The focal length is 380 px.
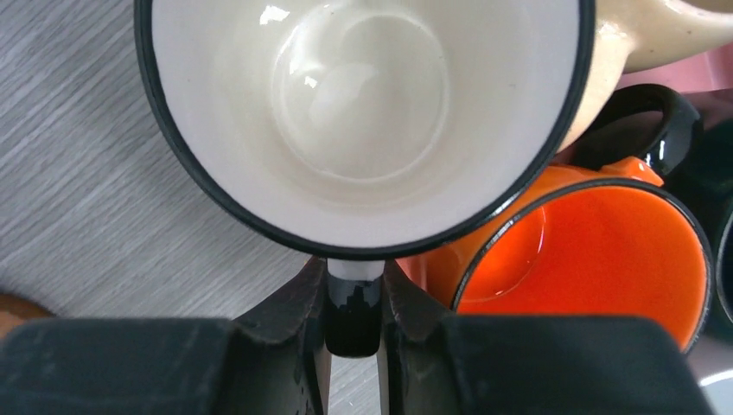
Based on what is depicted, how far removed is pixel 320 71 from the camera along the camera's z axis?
0.393 ft

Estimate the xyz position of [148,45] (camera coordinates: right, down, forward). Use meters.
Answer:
(-0.046, -0.036, 0.080)

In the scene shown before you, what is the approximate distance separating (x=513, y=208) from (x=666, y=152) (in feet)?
0.19

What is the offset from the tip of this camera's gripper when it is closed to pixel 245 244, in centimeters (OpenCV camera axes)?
(-5.4, -0.2, 3.6)

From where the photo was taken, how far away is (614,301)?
0.492ft

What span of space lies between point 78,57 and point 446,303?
17.6cm

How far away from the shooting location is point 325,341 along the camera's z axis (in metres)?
0.11

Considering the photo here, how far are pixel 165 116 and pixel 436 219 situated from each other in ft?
0.22

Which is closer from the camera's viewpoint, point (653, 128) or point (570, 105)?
point (570, 105)

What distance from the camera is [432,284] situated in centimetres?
12.2

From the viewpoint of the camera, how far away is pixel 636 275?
140mm

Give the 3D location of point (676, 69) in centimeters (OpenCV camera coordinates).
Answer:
(15.5, -7.0, 18.2)

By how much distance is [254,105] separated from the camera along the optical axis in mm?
107

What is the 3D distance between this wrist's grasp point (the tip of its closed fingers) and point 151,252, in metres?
0.10

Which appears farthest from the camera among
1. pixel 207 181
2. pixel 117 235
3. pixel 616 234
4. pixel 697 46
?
pixel 117 235

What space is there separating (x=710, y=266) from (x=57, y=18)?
25.3 centimetres

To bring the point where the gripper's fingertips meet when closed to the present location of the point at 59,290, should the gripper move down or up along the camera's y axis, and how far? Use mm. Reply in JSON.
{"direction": "down", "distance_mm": 20}

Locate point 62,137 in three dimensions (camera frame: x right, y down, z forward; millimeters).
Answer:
(-131, -33, 162)

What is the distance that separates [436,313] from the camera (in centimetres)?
8.3

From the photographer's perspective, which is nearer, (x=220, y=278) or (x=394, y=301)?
(x=394, y=301)

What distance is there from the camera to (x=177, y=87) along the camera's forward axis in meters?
0.09

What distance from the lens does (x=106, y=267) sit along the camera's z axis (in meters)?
0.18

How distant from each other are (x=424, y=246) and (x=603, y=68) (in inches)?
2.91

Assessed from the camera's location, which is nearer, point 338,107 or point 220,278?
point 338,107

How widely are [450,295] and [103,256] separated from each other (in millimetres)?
166

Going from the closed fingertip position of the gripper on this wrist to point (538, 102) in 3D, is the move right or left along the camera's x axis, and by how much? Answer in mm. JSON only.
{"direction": "right", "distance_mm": 45}

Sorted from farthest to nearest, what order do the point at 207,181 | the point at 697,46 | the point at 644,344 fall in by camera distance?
the point at 697,46
the point at 207,181
the point at 644,344
